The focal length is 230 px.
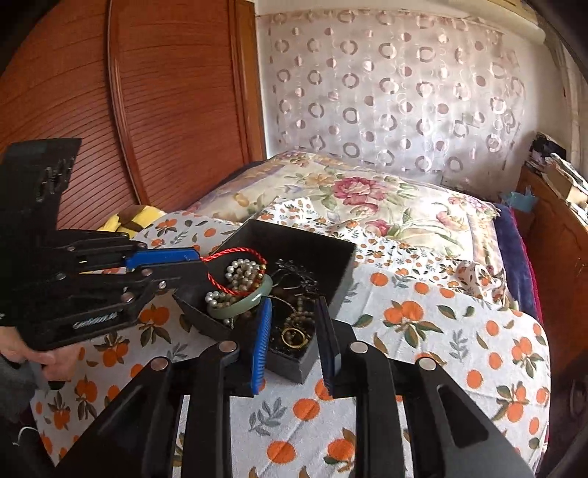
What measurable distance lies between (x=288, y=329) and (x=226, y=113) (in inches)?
47.47

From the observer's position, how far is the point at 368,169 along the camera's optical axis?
1.219 m

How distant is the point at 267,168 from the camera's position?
1168 mm

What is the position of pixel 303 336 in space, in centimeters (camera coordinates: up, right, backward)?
(-7.1, 0.8, -17.4)

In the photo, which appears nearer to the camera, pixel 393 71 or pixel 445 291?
pixel 445 291

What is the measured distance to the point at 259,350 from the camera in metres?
0.077

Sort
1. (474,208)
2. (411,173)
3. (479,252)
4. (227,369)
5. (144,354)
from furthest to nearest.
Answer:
1. (411,173)
2. (474,208)
3. (479,252)
4. (144,354)
5. (227,369)

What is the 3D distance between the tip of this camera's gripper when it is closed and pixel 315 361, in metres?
0.079

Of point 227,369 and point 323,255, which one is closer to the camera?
point 227,369

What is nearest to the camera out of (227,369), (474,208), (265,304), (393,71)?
(227,369)

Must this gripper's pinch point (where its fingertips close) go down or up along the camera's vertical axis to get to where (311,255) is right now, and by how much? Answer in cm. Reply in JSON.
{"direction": "up", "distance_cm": 2.9}

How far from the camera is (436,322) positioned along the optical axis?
0.190 m

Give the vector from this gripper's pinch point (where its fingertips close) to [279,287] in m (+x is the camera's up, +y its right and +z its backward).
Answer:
(-0.002, -0.014, -0.092)

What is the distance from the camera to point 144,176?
74.6 cm

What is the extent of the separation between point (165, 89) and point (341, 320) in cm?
104.3

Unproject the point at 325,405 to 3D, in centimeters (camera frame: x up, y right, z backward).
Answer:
(-12.5, 2.6, -14.7)

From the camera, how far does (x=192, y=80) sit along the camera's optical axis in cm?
75.1

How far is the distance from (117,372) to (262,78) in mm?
2405

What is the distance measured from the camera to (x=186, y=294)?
0.187m

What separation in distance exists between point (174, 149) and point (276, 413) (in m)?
1.032

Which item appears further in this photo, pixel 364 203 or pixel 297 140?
pixel 297 140

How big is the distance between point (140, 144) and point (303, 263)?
0.863 metres

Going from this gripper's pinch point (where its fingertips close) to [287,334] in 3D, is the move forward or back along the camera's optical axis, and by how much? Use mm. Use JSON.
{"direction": "forward", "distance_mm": 49}

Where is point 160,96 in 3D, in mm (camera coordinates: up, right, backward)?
(626, -548, -660)

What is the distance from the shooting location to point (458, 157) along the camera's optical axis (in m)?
1.371

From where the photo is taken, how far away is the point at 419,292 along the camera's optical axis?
222mm

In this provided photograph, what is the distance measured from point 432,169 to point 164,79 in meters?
1.965
